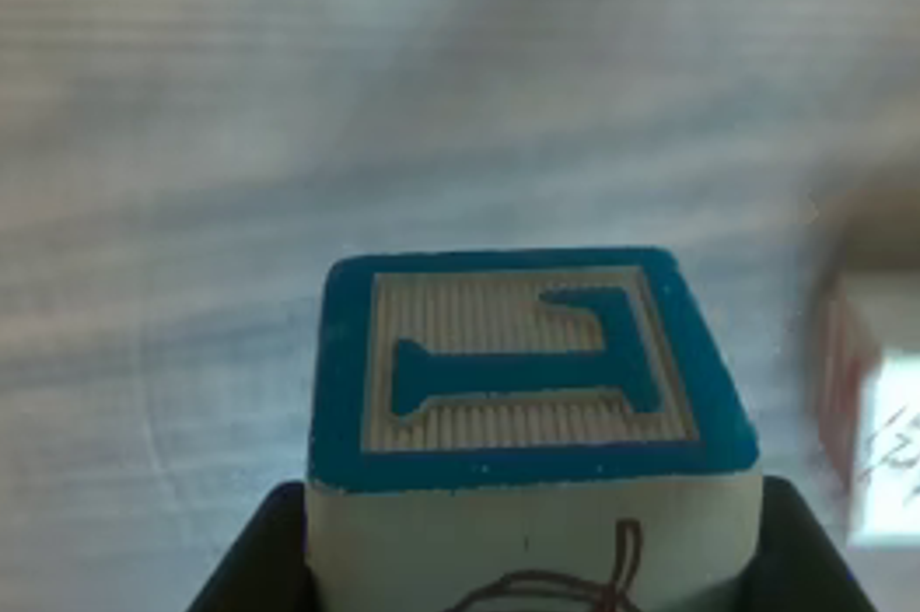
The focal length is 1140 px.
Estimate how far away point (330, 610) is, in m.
0.076
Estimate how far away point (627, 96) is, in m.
0.177
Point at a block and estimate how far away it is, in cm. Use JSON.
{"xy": [529, 428], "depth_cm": 7.7}
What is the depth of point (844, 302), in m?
0.180
